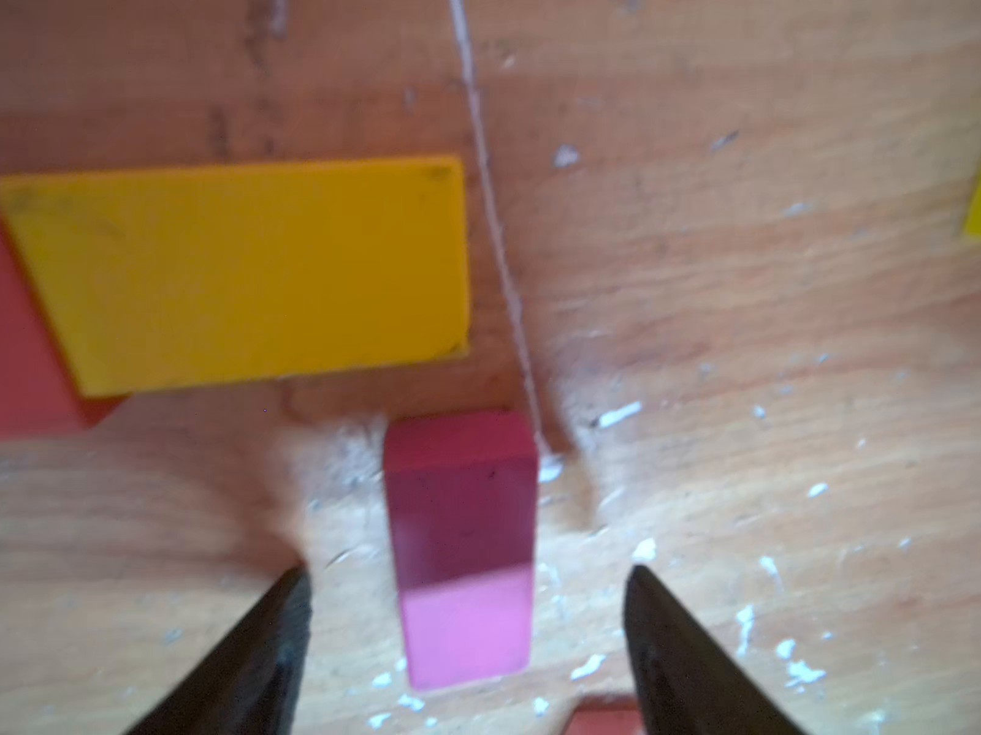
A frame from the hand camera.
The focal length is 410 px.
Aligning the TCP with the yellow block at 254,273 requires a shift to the left.
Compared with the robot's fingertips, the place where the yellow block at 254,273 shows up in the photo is higher.
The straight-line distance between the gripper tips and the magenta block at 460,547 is 2.4 centimeters.
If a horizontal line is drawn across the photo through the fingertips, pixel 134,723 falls below it.
